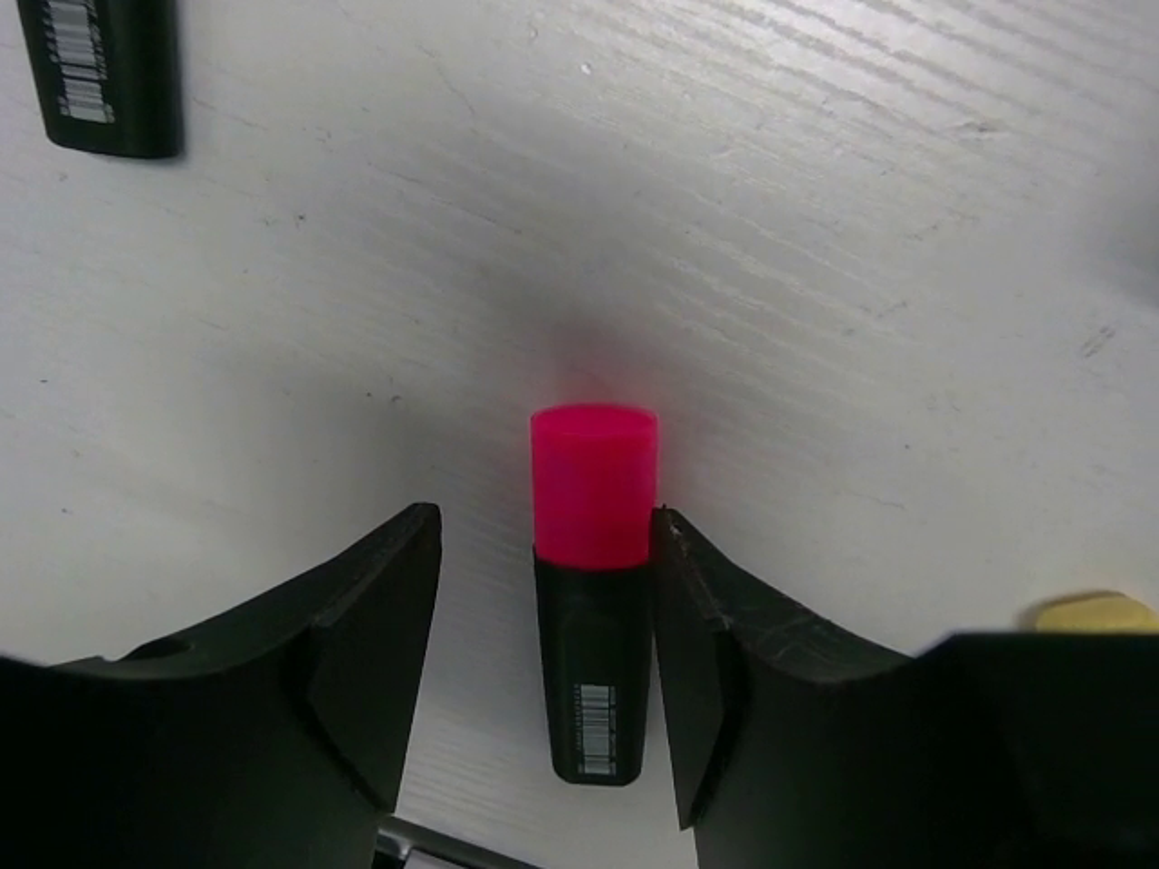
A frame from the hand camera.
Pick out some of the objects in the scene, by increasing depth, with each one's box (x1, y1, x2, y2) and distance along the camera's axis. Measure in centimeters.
black marker: [18, 0, 183, 158]; 12.3 cm
pink and black highlighter: [531, 406, 659, 786]; 14.1 cm
yellow object: [1030, 592, 1159, 634]; 15.8 cm

